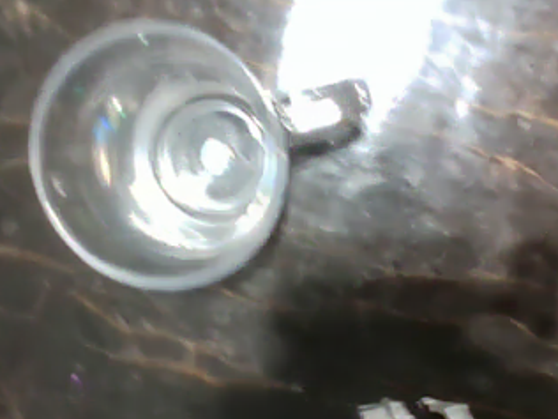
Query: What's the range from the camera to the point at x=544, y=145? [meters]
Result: It's 0.40 m away.
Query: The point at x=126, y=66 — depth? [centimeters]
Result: About 31 cm.
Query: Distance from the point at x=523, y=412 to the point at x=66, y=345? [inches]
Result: Estimated: 10 in.
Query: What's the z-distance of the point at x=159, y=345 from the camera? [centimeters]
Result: Close to 42 cm.
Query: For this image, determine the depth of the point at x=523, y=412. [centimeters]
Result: About 41 cm from the camera.
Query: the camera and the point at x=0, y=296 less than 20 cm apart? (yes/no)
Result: no
